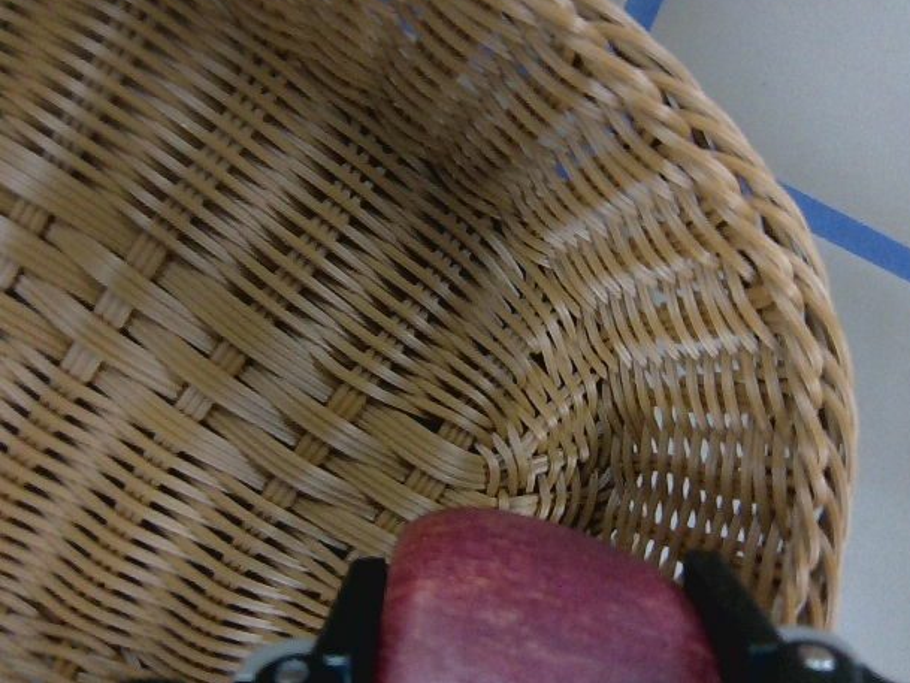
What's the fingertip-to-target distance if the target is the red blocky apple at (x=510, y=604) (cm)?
About 3.0 cm straight-line.
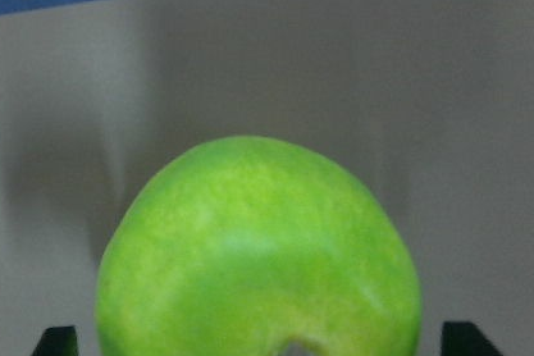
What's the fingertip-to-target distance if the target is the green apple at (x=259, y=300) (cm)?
About 4.5 cm straight-line.
